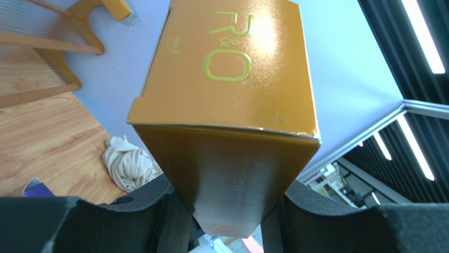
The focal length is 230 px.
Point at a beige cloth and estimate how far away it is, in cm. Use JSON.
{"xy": [133, 169], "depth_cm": 62.5}
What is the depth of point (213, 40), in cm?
7.3
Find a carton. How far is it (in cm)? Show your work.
Pixel: (222, 118)
Opposite edges: (128, 118), (316, 118)
Size in the image = 316 - 128 = 188 px
True size: about 4.8 cm
Distance from the camera = focal length * true size / size in the image = 230 * 4.8 / 188 = 5.9 cm
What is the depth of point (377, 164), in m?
4.20
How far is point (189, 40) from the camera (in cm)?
7.3
